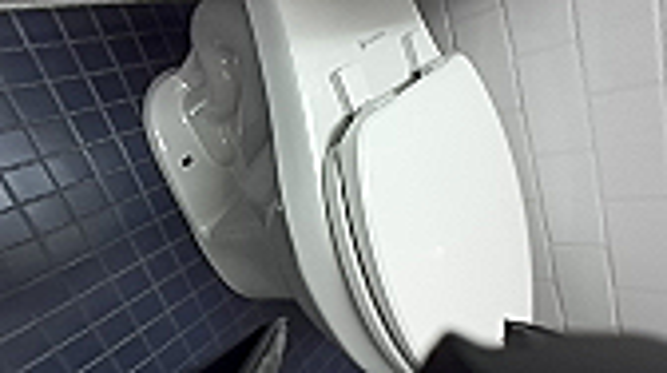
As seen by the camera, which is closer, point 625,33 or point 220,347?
point 625,33

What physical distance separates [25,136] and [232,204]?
335 mm

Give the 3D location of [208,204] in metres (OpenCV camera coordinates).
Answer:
(-0.232, 0.016, 0.687)

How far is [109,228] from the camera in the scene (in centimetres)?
60.2

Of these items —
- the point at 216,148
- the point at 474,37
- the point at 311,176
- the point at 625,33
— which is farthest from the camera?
the point at 216,148

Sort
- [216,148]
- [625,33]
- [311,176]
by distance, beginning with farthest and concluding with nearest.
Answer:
1. [216,148]
2. [625,33]
3. [311,176]

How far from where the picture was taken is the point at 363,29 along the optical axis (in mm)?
384

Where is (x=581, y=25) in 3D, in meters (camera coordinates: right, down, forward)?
(0.346, -0.233, 0.482)

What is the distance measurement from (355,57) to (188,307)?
56.1 centimetres

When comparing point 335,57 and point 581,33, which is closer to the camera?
point 335,57

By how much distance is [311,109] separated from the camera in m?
0.324

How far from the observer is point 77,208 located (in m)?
0.575

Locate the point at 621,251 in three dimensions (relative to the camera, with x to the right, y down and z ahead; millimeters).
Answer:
(471, 90, 568)

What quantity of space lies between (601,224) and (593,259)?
2.79 inches

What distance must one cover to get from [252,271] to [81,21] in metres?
0.517

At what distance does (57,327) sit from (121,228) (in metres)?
0.173

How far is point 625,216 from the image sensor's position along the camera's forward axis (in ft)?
1.791

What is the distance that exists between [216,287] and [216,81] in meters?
0.405

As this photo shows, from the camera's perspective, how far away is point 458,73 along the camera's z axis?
17.88 inches

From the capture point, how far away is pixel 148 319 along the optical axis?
0.631 metres

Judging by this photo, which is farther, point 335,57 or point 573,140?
point 573,140

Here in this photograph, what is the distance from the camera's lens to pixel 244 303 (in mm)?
765

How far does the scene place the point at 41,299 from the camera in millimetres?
534
